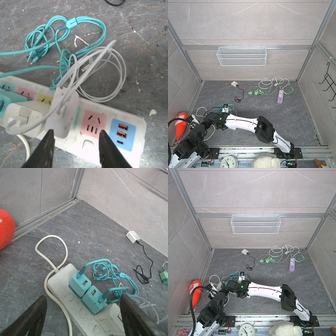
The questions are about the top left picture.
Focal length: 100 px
how far do I still have to push forward to be even with the power strip seen at (124, 113)
Tell me briefly.
Answer:
The power strip seen at (124, 113): 2.1 in.
Moving forward 3 in along where it's aimed, does the hand stay short of the white charger seen at (61, 110)?
Answer:
No
If you want to line up with the power strip seen at (124, 113), is it a left or a right move? Tell me briefly.
Answer:
right
Looking down from my wrist, is the white charger seen at (61, 110) off to my left?
Answer:
Yes
